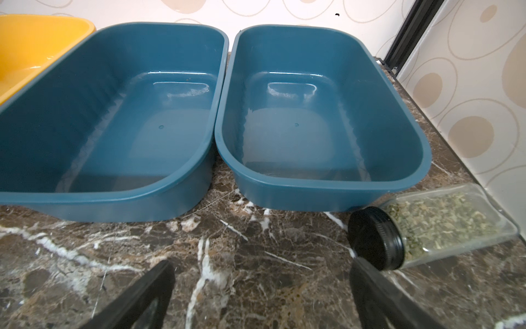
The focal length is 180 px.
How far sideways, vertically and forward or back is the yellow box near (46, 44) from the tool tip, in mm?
left by 298 millimeters, then up by 112 millimeters, then forward by 229 millimeters
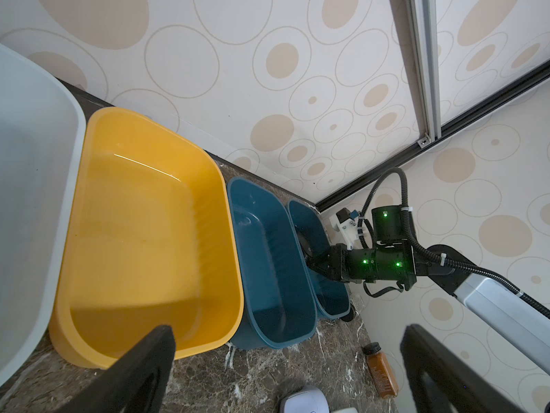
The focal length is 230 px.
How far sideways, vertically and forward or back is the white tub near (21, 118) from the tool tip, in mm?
left by 241 millimeters, then up by 61 millimeters, then forward by 159 millimeters
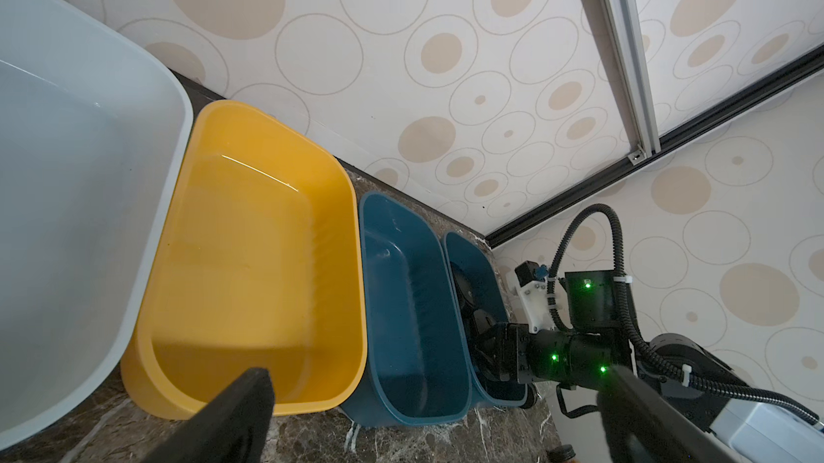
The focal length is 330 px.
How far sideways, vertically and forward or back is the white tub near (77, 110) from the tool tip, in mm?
left by 268 millimeters, then up by 31 millimeters, then forward by 187 millimeters
